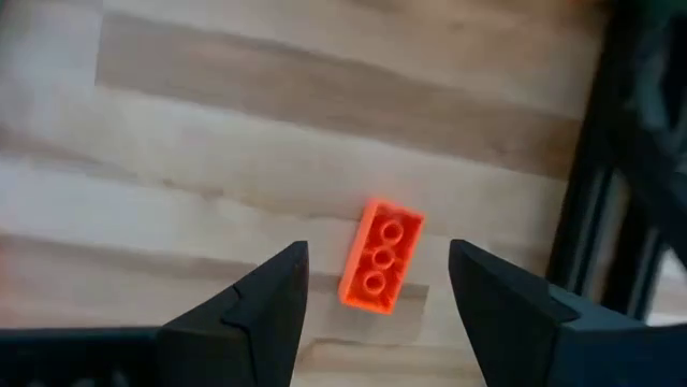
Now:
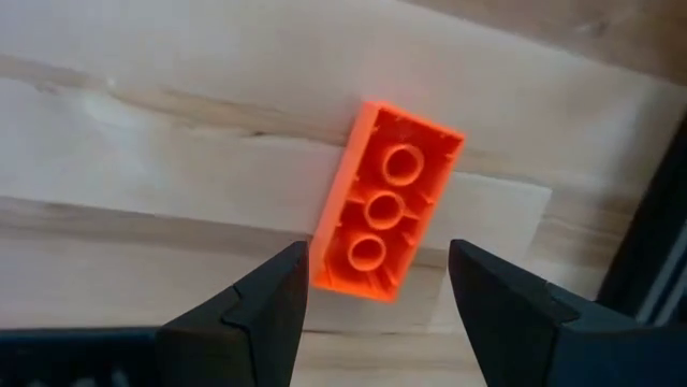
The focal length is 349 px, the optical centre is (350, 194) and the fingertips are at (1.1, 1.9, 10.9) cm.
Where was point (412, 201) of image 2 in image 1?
[398, 253]
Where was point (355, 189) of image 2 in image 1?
[367, 246]
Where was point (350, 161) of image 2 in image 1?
[363, 231]
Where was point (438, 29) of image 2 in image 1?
[408, 159]
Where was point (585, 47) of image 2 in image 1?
[496, 162]
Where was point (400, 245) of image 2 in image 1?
[393, 279]
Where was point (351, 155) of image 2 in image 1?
[364, 228]
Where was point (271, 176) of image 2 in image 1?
[317, 240]
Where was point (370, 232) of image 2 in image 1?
[376, 271]
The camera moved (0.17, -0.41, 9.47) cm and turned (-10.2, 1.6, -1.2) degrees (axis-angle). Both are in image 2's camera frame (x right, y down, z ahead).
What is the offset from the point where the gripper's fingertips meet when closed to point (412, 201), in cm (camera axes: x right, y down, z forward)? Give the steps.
Same point in image 1: (398, 253)
Lens distortion: small
Without the rotation = (398, 253) rotated by (10.2, -1.6, 1.2) degrees = (387, 191)
Shift in x = 387 − 412 = -25 px
Pixels from centre = 387 − 350 = 37 px
Depth = (focal length × move right − pixels from centre × move ahead) / shift = (349 × 0.17 − 37 × 9.47) / (-25) = (59.33 − 350.39) / (-25) = -291.06 / (-25) = 11.6 cm
Right of the camera = (x − centre x) × depth / focal length = (412 − 350) × 11.6 / 349 = 2.1 cm
Down from the camera = (y − centre y) × depth / focal length = (201 − 194) × 11.6 / 349 = 0.2 cm
From the fingertips = (right, down, depth) − fingertips = (2.1, 0.2, 11.6) − (1.1, 1.9, 10.9) = (1.0, -1.7, 0.7) cm
Between the fingers? maybe
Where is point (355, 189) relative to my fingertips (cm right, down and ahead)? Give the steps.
Same point in image 1: (367, 246)
Lens distortion: small
Without the rotation = (367, 246) rotated by (10.2, -1.6, 1.2) degrees = (357, 184)
Shift in y = 184 − 189 = -5 px, too small to triangulate
Depth by eye ≈ 12.0 cm
Right of the camera = (x − centre x) × depth / focal length = (355 − 350) × 12.0 / 349 = 0.2 cm
Down from the camera = (y − centre y) × depth / focal length = (189 − 194) × 12.0 / 349 = -0.2 cm
From the fingertips = (right, down, depth) − fingertips = (0.2, -0.2, 12.0) − (1.1, 1.9, 10.9) = (-0.9, -2.1, 1.1) cm
Between the fingers? no
